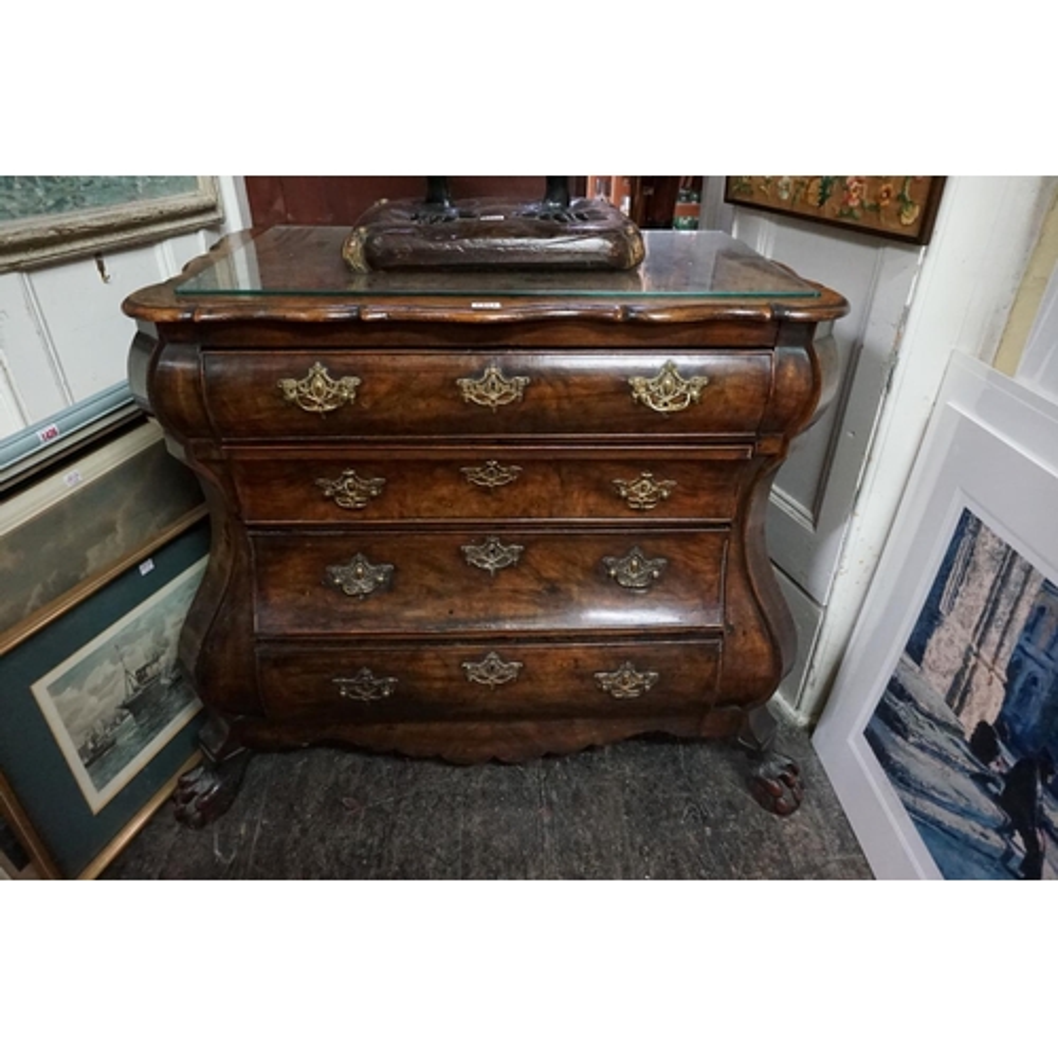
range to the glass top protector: 116.3 cm
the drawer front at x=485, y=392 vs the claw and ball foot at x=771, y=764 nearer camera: The drawer front
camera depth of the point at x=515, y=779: 158.1 cm
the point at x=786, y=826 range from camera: 150.8 cm
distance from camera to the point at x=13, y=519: 118.8 cm
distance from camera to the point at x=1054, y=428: 112.6 cm
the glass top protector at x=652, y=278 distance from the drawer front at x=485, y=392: 26.8 cm
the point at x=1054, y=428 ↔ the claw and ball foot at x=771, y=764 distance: 67.9 cm
